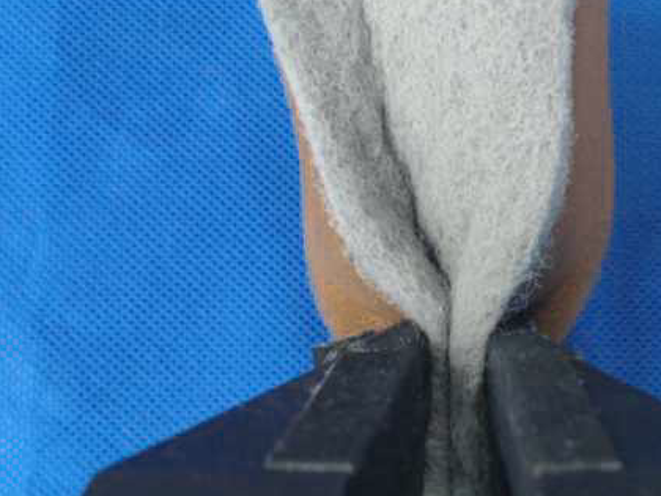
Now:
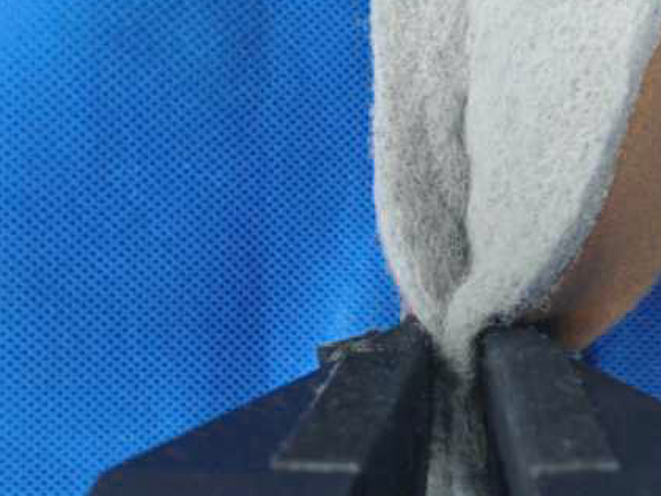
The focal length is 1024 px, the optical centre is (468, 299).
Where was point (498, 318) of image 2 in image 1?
moved
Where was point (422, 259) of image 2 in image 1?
moved
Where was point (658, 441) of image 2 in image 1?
on the gripper
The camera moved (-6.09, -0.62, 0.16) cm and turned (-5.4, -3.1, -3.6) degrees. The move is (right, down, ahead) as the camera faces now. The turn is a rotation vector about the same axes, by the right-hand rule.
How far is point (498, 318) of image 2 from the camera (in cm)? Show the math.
Match in image 1: it moved, so can't triangulate
Estimated depth ~ 14.9 cm
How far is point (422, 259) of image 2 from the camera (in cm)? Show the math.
Match in image 1: it moved, so can't triangulate
Estimated depth ~ 15.6 cm
